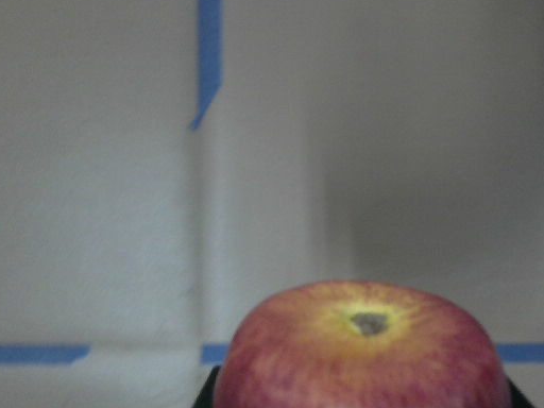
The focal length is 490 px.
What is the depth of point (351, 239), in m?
0.214
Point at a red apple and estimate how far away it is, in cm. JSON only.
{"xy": [367, 370], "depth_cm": 10.3}
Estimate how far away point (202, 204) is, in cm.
21.1
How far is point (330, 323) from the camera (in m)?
0.120
